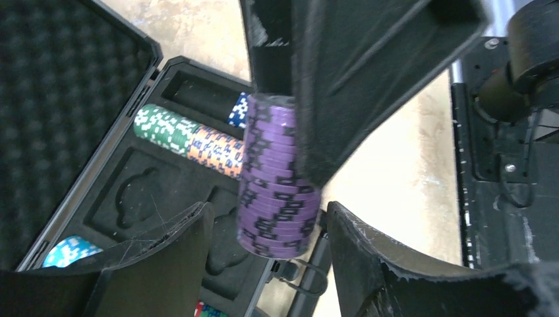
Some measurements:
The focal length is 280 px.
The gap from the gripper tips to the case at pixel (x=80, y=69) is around 292 millimeters.
